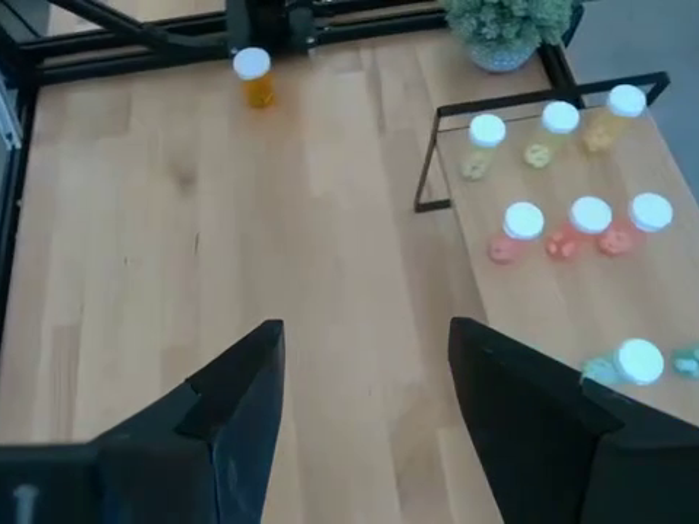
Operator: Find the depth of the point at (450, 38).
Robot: 67.0cm
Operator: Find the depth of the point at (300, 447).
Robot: 47.1cm
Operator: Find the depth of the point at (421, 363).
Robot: 50.0cm
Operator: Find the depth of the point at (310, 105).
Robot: 63.3cm
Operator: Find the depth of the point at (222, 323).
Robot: 52.2cm
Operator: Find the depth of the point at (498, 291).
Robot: 37.9cm
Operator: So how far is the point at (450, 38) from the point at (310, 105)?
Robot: 22.8cm
